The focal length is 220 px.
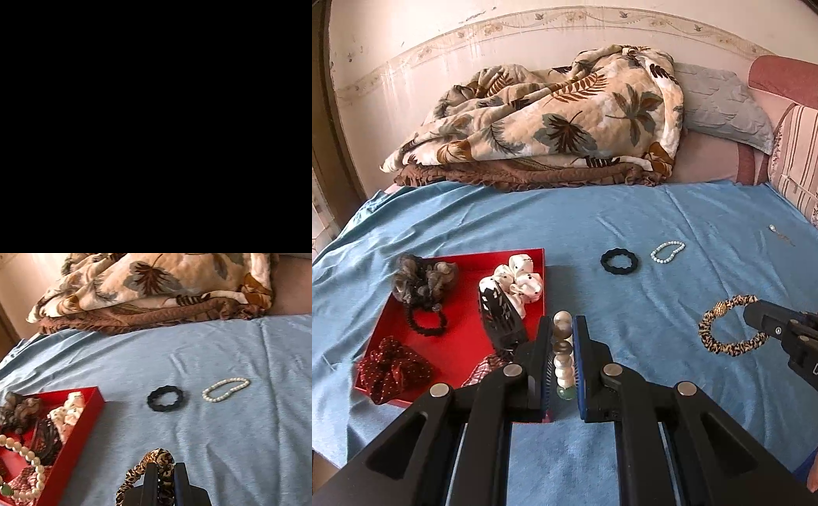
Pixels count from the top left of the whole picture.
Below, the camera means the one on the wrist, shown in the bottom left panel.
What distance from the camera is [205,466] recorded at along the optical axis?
0.238 metres

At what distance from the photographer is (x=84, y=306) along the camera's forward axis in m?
0.618

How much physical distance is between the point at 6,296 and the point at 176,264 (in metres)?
1.157

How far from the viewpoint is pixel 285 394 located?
286mm

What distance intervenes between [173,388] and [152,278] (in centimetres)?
30.6

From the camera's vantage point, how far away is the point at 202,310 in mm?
541

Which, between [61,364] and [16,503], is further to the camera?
[61,364]

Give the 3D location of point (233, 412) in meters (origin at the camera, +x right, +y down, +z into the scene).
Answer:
(0.106, 0.044, 0.291)

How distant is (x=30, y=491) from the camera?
0.222 metres

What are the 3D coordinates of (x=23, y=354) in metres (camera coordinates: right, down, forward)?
(-0.478, -0.104, 0.706)

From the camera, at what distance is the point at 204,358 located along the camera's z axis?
16.13 inches

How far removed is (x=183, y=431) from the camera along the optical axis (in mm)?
291

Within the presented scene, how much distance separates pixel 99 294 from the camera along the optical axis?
0.578 meters

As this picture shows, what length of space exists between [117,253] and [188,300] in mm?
274

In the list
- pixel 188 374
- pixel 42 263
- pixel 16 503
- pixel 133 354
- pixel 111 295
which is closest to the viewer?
pixel 16 503

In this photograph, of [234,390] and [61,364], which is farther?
[61,364]

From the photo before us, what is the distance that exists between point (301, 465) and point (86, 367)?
1.567ft
